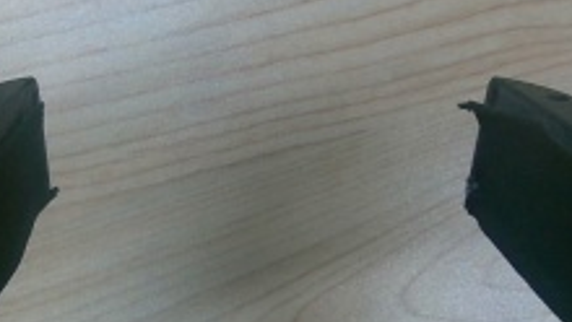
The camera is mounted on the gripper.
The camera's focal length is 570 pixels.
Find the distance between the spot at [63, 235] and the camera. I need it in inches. It's about 5.8 inches away.
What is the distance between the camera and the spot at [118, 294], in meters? Looks like 0.146 meters.
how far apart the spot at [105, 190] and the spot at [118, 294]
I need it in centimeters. Around 2.7 centimeters.
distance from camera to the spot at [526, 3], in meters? Its depth is about 0.153 meters.
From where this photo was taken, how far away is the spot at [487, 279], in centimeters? That's 14.9 centimeters.
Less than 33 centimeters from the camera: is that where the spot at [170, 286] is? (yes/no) Yes
